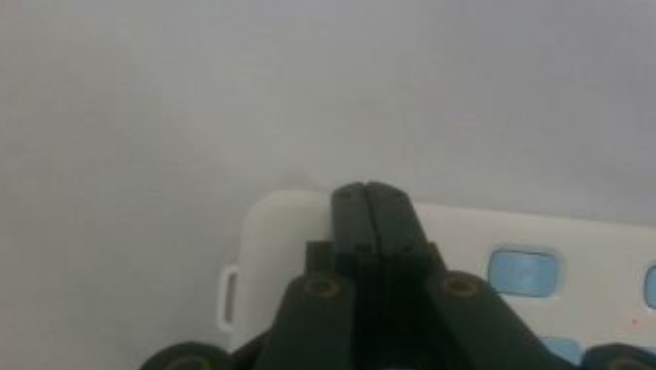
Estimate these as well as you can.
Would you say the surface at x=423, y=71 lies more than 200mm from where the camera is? No.
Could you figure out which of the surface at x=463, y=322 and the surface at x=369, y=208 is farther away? The surface at x=369, y=208.
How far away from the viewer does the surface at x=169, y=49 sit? 139mm.
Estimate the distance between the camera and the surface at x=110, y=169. 137mm.
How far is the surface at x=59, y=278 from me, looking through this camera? 136mm.
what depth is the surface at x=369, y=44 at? 141mm.
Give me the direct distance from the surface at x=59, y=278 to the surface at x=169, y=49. 83mm.
